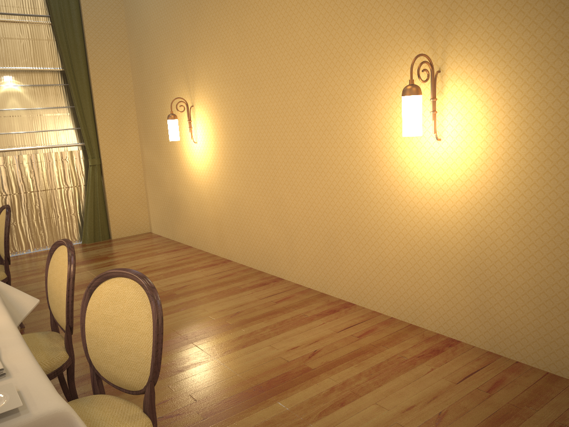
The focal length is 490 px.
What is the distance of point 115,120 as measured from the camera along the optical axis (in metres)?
6.71

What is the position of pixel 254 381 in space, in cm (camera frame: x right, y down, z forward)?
(-17, 96, 284)

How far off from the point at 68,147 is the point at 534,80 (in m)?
5.84

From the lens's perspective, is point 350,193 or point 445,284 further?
point 350,193

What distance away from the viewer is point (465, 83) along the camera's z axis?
2.84m

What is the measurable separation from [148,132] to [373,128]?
405 centimetres

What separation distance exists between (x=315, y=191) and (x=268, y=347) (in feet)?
4.56

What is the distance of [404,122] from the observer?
112 inches

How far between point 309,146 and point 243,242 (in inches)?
59.8

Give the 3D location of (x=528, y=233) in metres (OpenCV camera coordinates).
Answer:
(1.33, 0.11, 2.69)

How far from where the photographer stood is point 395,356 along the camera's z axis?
9.89 feet

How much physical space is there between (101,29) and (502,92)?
552 centimetres

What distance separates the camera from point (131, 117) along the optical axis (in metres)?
6.84

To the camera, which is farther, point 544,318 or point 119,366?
point 544,318

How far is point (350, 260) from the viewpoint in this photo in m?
3.86

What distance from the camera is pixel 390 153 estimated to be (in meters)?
3.37

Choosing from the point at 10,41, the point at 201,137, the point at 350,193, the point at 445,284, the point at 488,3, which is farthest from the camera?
the point at 10,41

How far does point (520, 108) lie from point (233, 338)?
2296 millimetres

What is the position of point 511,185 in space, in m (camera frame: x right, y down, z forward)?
(1.25, -0.15, 2.72)

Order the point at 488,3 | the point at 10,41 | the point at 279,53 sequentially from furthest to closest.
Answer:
the point at 10,41, the point at 279,53, the point at 488,3

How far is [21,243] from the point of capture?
20.8 ft

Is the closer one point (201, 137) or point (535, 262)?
point (535, 262)

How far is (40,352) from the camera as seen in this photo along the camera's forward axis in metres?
2.28
